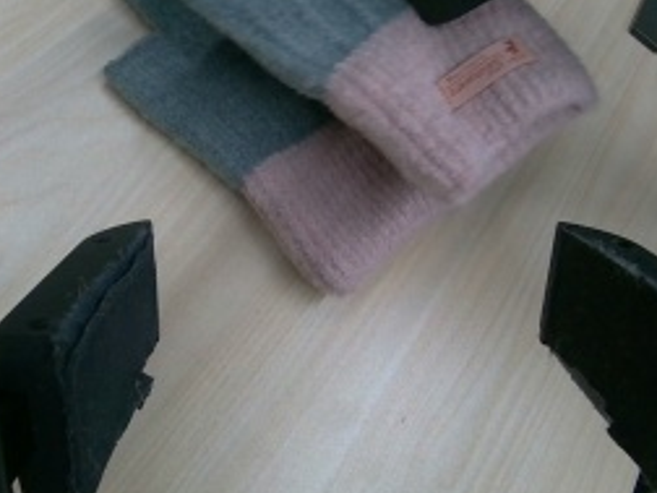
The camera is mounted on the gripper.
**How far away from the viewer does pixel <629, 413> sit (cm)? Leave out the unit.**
8.2

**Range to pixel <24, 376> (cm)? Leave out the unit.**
6.7

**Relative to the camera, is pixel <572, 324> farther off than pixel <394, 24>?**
No

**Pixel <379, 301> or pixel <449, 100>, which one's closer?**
pixel <449, 100>

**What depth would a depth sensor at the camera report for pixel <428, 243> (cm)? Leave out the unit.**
22.6

